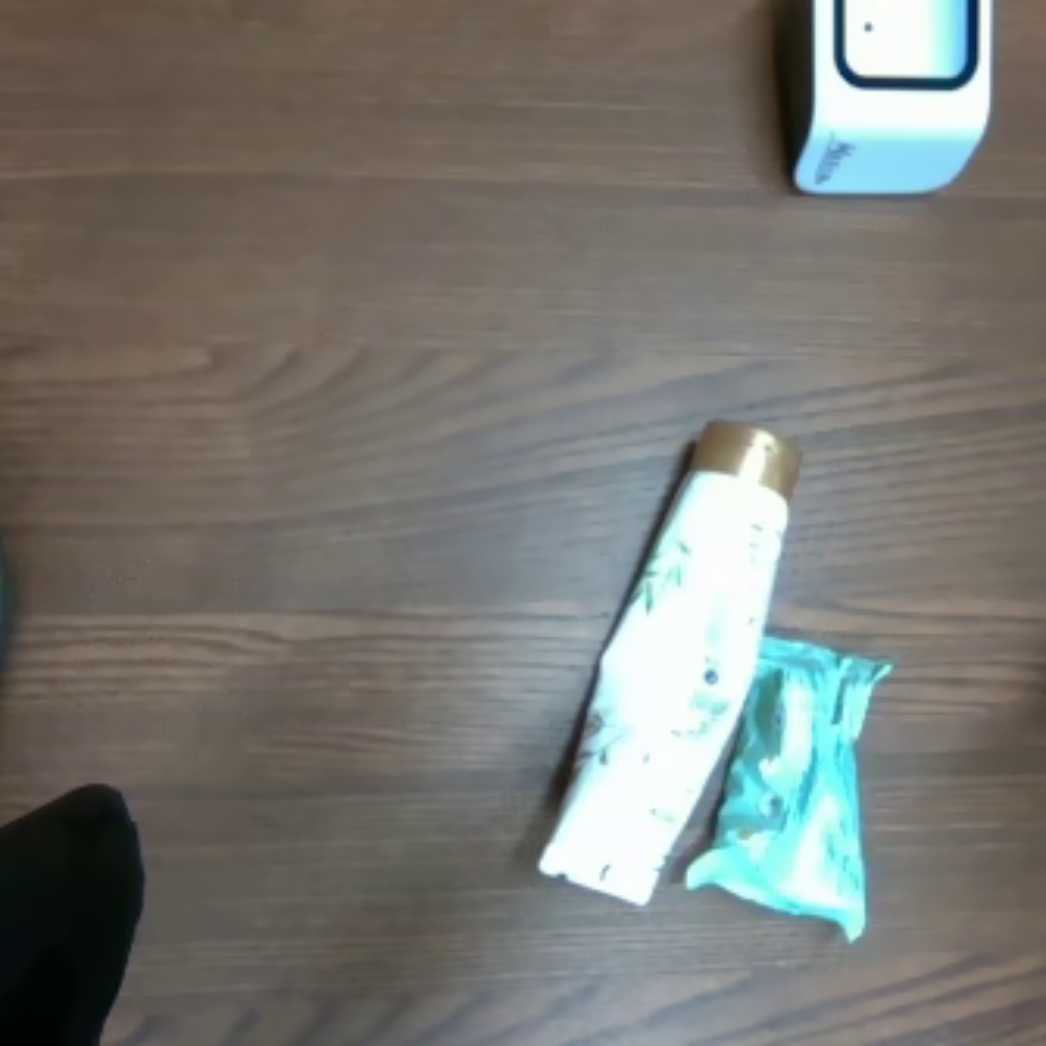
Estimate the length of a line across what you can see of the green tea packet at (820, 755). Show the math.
Actual span ~ 11.4 cm
Edges: (773, 907), (852, 657)
Apparent span = sqrt((852 - 773)**2 + (907 - 657)**2) = 262 px
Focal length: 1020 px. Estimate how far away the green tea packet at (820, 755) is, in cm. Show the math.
Depth = focal length * actual span / apparent span = 1020 * 11.4 / 262 = 44.4 cm
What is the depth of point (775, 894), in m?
0.427
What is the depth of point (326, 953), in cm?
42.3
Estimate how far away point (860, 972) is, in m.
0.455
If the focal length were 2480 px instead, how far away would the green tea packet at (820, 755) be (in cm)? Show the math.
Depth = focal length * actual span / apparent span = 2480 * 11.4 / 262 = 107.9 cm
